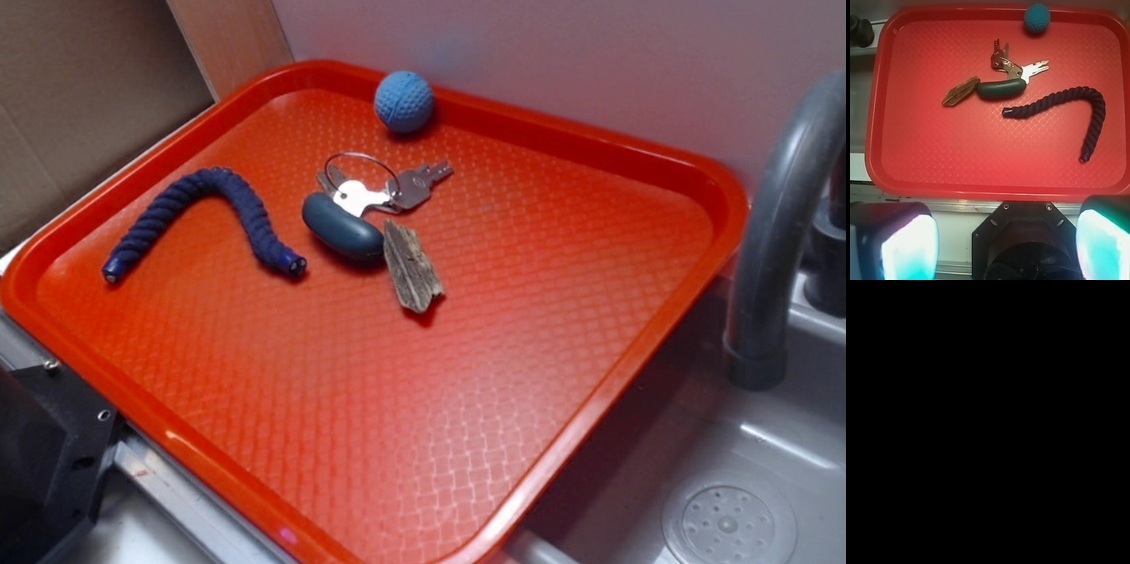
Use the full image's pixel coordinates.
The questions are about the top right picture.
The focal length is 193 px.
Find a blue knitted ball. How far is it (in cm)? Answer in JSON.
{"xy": [1037, 19], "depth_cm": 28.3}
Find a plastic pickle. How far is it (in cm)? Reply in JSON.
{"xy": [1001, 90], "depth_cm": 28.2}
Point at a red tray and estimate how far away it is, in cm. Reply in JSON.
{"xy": [999, 175], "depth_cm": 28.9}
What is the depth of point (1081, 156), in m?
0.289
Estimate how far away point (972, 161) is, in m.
0.291
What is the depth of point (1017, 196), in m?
0.270
